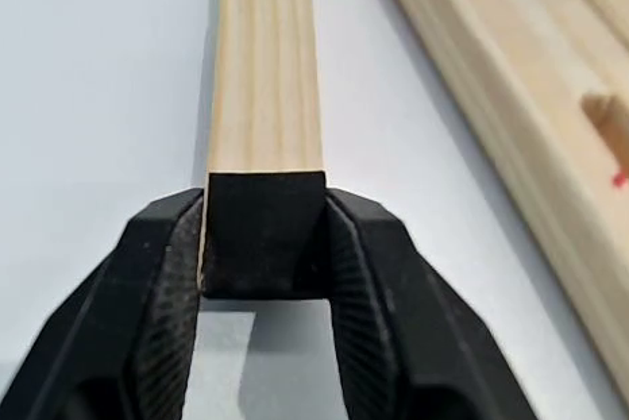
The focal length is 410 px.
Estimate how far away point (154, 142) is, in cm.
12.6
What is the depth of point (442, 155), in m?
0.12
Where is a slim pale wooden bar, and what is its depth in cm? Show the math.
Pixel: (266, 57)
Endpoints: (214, 84), (318, 87)
Size in pixels = √((318 - 214)² + (87 - 84)²) = 104 px
Real size ≈ 2.8 cm
Depth = focal length · real size / size in pixels = 410 · 2.8 / 104 = 11.0 cm
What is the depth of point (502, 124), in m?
0.11
